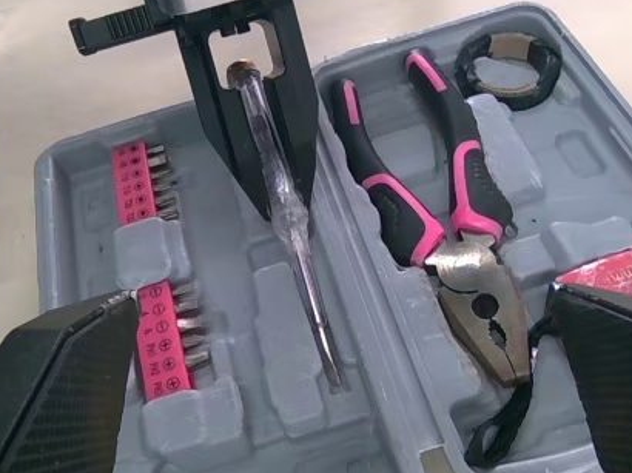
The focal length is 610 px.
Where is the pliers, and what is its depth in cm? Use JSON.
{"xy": [480, 299], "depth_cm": 21.6}
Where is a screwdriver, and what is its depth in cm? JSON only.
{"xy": [289, 213], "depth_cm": 23.7}
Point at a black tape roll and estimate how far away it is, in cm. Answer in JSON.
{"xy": [515, 45], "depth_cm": 28.2}
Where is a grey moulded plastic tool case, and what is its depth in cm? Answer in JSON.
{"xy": [255, 472], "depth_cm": 20.3}
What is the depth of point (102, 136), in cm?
27.9
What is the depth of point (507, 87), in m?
0.28
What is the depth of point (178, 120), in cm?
27.9
